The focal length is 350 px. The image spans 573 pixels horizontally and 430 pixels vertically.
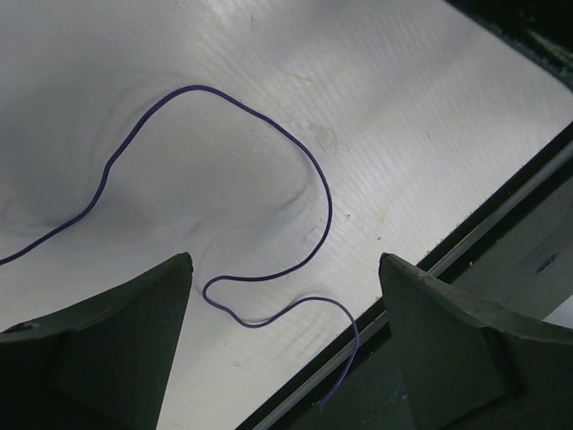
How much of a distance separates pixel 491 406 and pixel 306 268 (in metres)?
0.134

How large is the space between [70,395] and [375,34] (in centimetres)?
16.5

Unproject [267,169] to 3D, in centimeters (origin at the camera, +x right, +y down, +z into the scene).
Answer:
(-1.0, -2.4, 16.5)

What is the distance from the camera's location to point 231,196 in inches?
6.49

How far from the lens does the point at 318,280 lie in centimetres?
20.8

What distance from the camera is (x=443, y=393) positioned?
9.1cm

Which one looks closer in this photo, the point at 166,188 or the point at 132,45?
the point at 132,45

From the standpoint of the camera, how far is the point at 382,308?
0.795 ft

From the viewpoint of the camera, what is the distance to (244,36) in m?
0.136

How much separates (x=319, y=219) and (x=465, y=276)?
13.6 cm

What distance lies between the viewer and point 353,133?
0.564 ft

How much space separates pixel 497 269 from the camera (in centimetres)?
26.2

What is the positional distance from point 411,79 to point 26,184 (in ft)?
0.567

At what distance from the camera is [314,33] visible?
0.144 metres

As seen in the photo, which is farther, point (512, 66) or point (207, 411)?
point (207, 411)

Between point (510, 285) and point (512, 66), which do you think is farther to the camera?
point (510, 285)

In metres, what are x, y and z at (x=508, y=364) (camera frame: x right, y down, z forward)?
(0.040, 0.026, 0.064)
